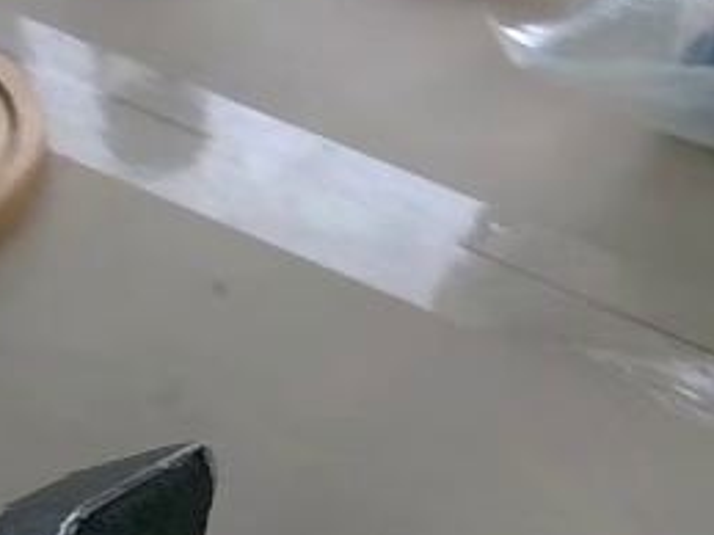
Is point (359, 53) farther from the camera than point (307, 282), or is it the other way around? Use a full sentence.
From the camera's viewpoint, the farther of point (359, 53) and point (307, 282) is point (359, 53).
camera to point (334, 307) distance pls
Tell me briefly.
The picture puts point (334, 307) at a depth of 33.0cm.
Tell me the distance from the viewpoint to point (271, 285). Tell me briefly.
The range from the camera to point (271, 285) is 33.5cm.
